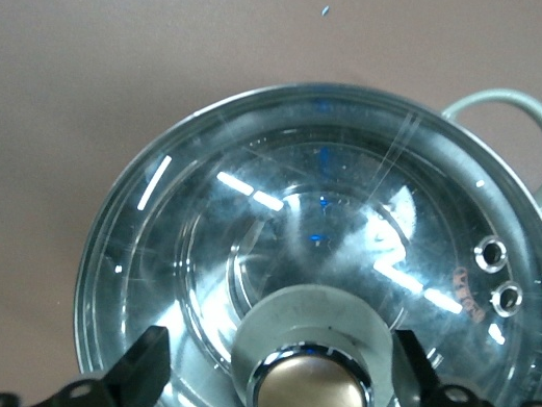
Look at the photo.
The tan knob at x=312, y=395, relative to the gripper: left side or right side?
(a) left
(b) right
(b) right
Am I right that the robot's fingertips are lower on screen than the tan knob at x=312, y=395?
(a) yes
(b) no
(b) no
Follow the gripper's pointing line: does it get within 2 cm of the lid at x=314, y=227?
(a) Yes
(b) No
(b) No
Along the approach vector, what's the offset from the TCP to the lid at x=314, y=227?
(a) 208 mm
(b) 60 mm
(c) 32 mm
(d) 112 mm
(d) 112 mm
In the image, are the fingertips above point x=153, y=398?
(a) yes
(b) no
(a) yes
